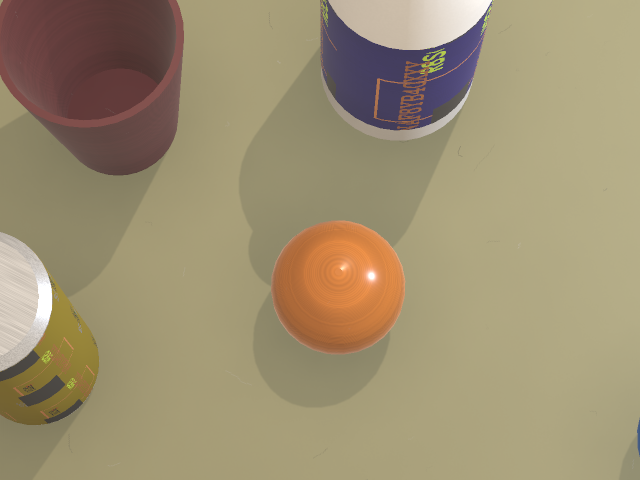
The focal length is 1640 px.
depth of the spot at pixel x=134, y=280
Round it.
72 centimeters or so.
Between the cup at x=97, y=75 and the spot at pixel x=0, y=10, what's closest to the camera?
That would be the spot at pixel x=0, y=10.
Who's farther from the camera here, the spot at pixel x=43, y=273 or the spot at pixel x=216, y=178?
the spot at pixel x=216, y=178
Please determine how far apart the spot at pixel x=427, y=130 and the cup at x=97, y=75 are. Round it.
Best guess: 15 centimeters.
How far into the scene is the ball at x=338, y=287, counting from the camera? Round it.
Roughly 66 centimeters.
Work out how much farther the spot at pixel x=427, y=130 lies from the camera than the spot at pixel x=386, y=24 does. Round it.
Around 12 centimeters deeper.
